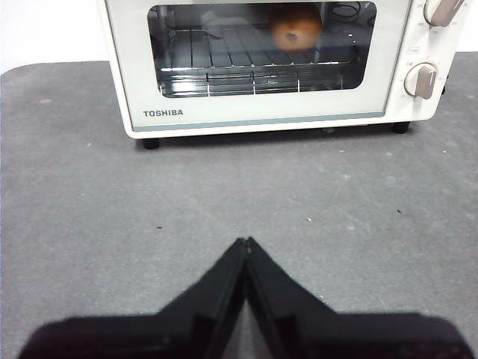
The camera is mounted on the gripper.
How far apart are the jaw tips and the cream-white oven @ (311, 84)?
29.5 cm

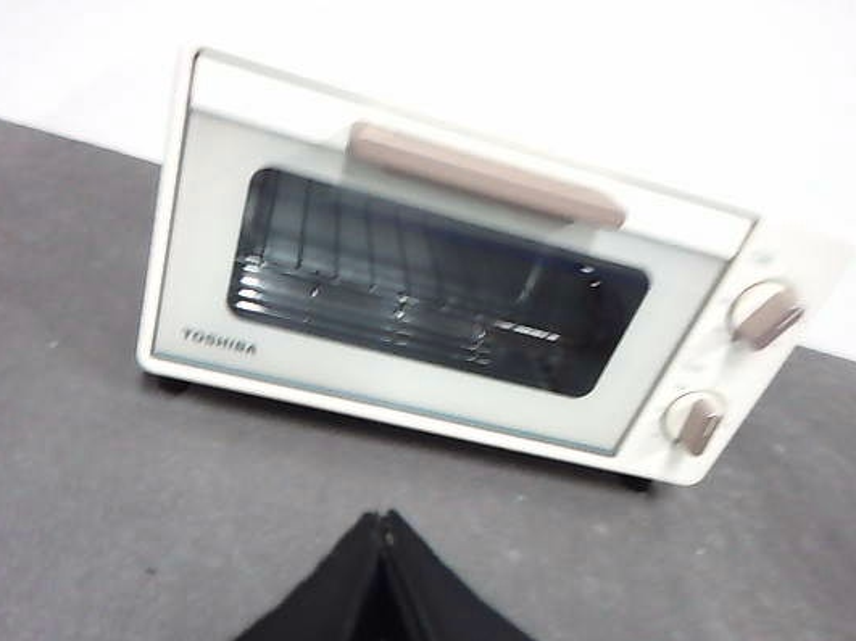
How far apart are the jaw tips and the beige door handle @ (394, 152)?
24.9 cm

